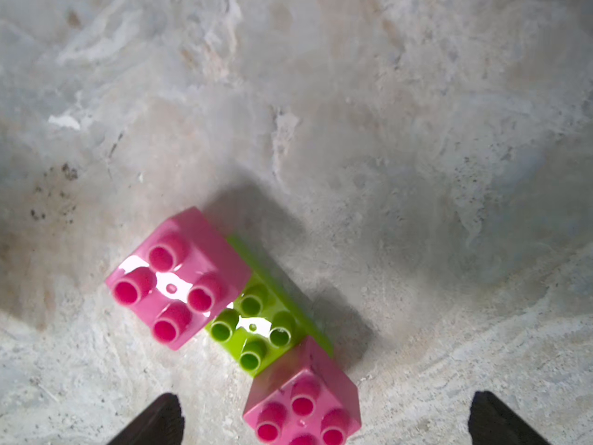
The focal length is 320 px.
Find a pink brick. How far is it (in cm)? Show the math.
Pixel: (183, 274)
Edges: (144, 241), (214, 317)
Size in pixels = √((214 − 144)² + (317 − 241)²) = 103 px
Real size ≈ 3.0 cm
Distance from the camera = focal length × real size / size in pixels = 320 × 3.0 / 103 = 9.3 cm
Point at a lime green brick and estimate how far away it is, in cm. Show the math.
Pixel: (264, 324)
Edges: (224, 347), (284, 292)
Size in pixels = √((284 − 224)² + (347 − 292)²) = 81 px
Real size ≈ 3.1 cm
Distance from the camera = focal length × real size / size in pixels = 320 × 3.1 / 81 = 12.2 cm
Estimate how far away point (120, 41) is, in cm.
11.0
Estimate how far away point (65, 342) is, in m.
0.139
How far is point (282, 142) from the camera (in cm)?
11.7
